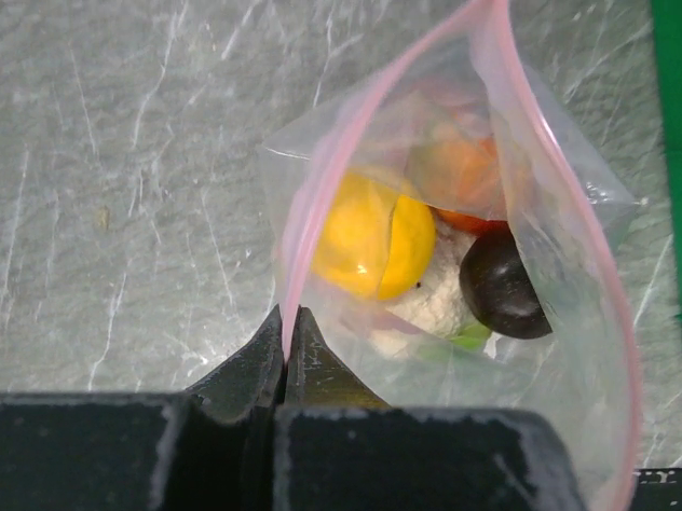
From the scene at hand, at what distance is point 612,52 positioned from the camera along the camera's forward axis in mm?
347

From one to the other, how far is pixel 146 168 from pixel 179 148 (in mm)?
34

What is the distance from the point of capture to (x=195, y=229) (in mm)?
382

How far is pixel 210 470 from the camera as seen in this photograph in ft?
0.14

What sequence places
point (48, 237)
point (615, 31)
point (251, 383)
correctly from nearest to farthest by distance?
1. point (251, 383)
2. point (615, 31)
3. point (48, 237)

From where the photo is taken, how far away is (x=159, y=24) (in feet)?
1.17

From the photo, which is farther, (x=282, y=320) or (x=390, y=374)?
(x=390, y=374)

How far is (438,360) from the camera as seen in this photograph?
390 millimetres

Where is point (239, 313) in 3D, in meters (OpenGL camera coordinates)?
(-0.087, -0.049, -0.392)

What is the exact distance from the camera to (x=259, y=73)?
0.36 m

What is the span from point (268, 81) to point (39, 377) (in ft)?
1.11

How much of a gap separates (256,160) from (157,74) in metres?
0.10

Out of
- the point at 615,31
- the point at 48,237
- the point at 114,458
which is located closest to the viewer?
the point at 114,458

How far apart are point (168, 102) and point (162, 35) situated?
0.170 feet

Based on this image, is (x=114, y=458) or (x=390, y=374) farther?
(x=390, y=374)

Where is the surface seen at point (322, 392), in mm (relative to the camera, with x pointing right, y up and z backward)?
(-3, -24, -80)

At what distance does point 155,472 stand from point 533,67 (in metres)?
0.39

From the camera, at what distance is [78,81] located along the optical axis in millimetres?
366

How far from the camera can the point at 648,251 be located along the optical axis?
37.0 centimetres

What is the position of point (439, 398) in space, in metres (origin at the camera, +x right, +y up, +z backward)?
(0.082, -0.120, -0.395)

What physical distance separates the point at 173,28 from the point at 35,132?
0.15m

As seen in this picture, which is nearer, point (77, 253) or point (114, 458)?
point (114, 458)

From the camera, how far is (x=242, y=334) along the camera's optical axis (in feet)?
1.30
